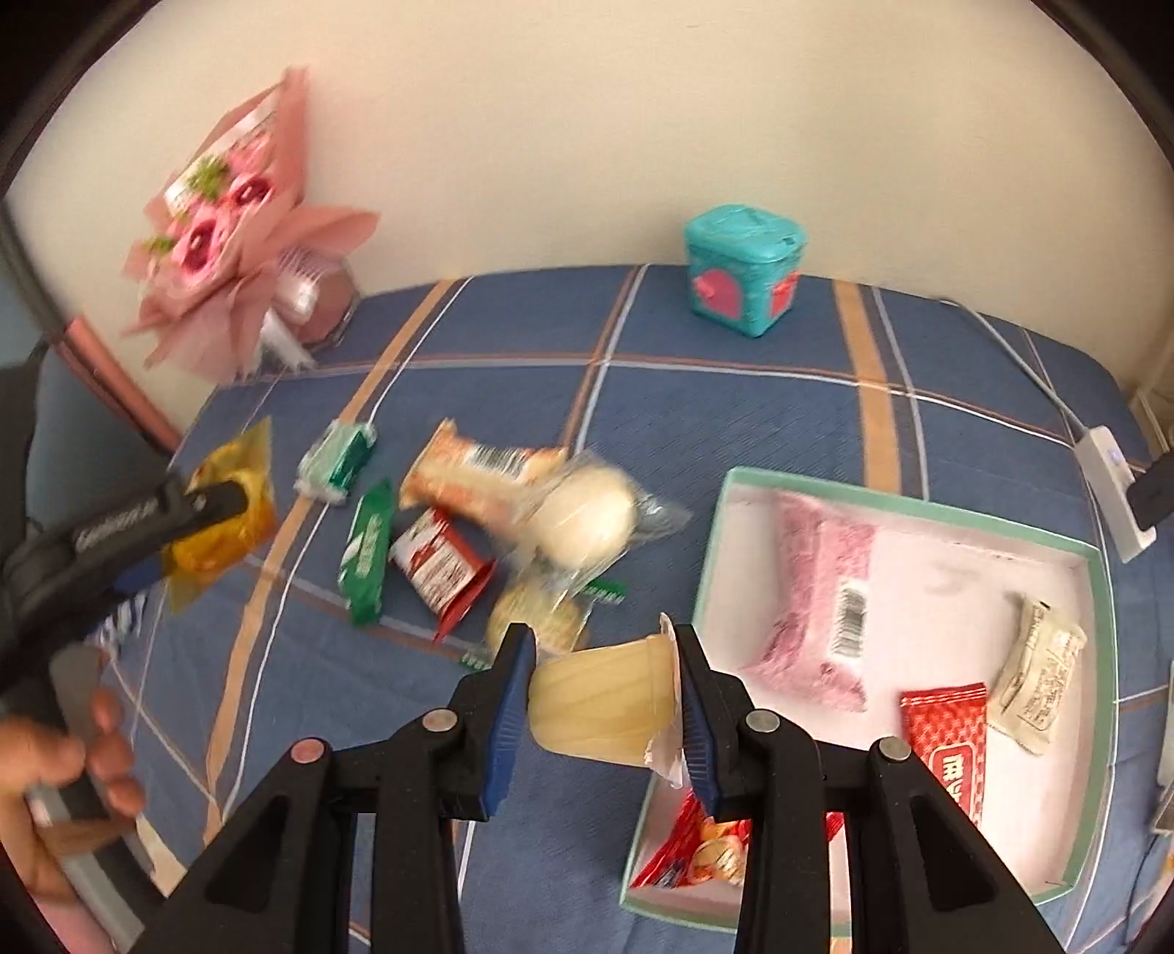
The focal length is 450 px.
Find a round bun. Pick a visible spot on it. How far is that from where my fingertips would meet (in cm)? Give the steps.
Where the fingertips would meet: pixel (598, 640), depth ≈ 12.9 cm
Round bun: pixel (585, 521), depth ≈ 22.2 cm
Forward = object depth - fingertip depth = 22.2 - 12.9 = 9.3 cm
Right of the fingertips ≈ -0.6 cm
Down from the fingertips ≈ -3.4 cm
Distance = sqrt(forward^2 + right^2 + down^2) = sqrt(9.3^2 + (-0.6)^2 + (-3.4)^2) = 9.9 cm
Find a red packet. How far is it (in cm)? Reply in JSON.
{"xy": [943, 720], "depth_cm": 16.4}
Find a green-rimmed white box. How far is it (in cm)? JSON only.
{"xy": [952, 574], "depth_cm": 20.6}
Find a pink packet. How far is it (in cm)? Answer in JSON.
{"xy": [813, 657], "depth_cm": 17.7}
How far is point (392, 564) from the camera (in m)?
0.28
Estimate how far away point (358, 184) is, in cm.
35.1
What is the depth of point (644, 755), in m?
0.10
